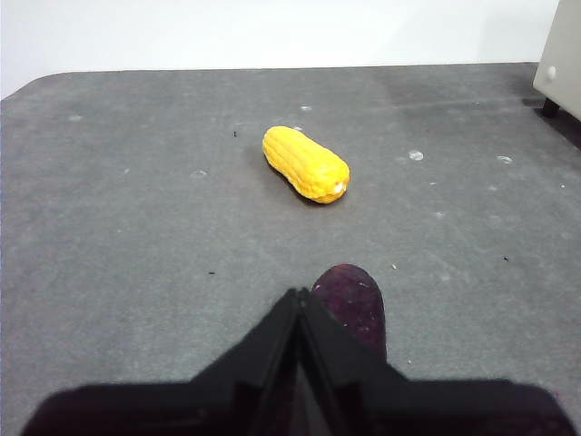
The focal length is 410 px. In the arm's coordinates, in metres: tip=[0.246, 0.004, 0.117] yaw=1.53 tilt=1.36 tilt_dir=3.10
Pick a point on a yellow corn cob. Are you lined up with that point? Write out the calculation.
Yellow corn cob: pixel (318, 173)
Going straight down, the gripper lands: below the picture
Error right in the picture ≈ 0.017 m
Error up in the picture ≈ 0.230 m
Picture right, in the arm's axes = (cos(yaw), sin(yaw)) = (cos(1.53), sin(1.53)) = (0.041, 0.999)
Picture up, in the arm's axes = (-sin(yaw), cos(yaw)) = (-0.999, 0.041)
Move = error right × picture right + error up × picture up = 0.017 × (0.041, 0.999) + 0.230 × (-0.999, 0.041) = (-0.229, 0.026) m
Goal = tip + move = (0.246, 0.004) + (-0.229, 0.026) = (0.017, 0.030) m
Length of the move = √((-0.229)² + 0.026²) = 0.230 m
Lined up (within 0.02 m)? 0.230 ≥ 0.02, so no
